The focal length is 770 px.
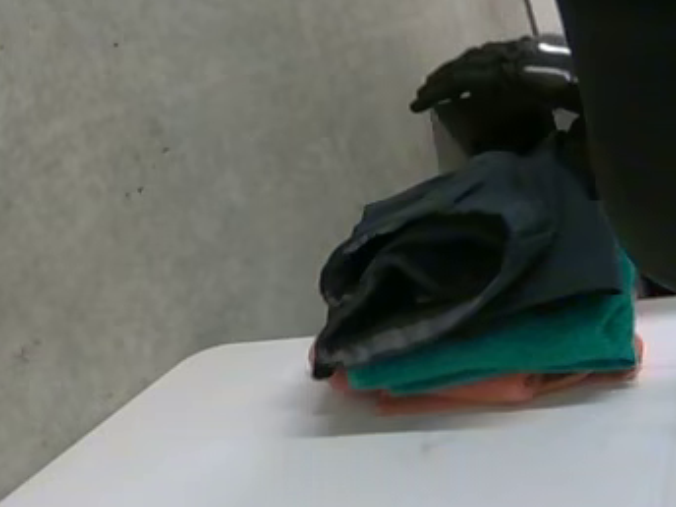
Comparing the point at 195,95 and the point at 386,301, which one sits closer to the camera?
the point at 386,301

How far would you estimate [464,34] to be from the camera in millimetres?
2020

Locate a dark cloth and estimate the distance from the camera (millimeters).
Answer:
(466, 258), 548 millimeters

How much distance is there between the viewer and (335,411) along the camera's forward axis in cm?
66.5

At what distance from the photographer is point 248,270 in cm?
107.1

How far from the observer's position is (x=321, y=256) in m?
1.25

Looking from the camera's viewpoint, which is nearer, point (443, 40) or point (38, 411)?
point (38, 411)

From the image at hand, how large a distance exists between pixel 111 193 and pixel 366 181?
641mm

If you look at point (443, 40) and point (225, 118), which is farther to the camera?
point (443, 40)

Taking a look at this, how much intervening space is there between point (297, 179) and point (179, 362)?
15.81 inches

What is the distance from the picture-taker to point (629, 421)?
20.80 inches

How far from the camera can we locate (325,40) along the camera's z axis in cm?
135.4

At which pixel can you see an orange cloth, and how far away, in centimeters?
[466, 390], 59.2 centimeters

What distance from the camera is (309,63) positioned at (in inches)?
50.99

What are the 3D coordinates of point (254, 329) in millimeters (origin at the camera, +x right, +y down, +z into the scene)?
(-116, 103, 1068)

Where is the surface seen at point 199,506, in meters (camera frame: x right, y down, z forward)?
(-0.103, 0.185, 0.579)

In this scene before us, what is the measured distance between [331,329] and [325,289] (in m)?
0.03

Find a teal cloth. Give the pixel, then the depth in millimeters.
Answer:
(525, 348), 556 millimeters

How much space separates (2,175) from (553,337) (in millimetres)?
528

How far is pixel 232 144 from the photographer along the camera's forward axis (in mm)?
1075
